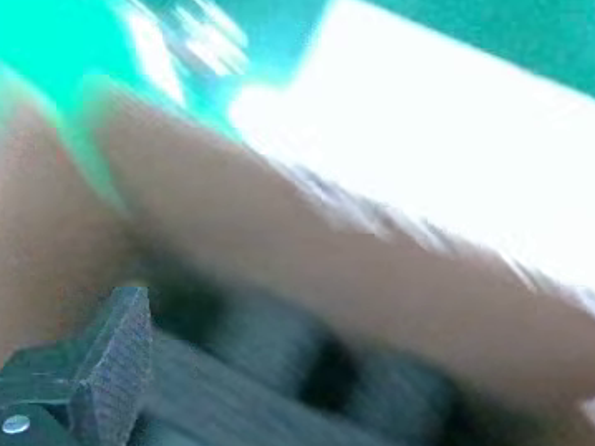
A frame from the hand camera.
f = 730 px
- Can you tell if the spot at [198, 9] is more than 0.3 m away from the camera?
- yep
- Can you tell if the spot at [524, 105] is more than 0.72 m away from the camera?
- nope
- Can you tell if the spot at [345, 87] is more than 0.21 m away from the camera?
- yep
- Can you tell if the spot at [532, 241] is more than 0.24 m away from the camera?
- yep
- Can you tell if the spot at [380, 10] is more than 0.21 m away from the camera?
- yep
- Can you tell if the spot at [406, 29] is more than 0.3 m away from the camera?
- yep
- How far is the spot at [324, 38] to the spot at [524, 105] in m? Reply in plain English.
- Looks like 0.142 m.
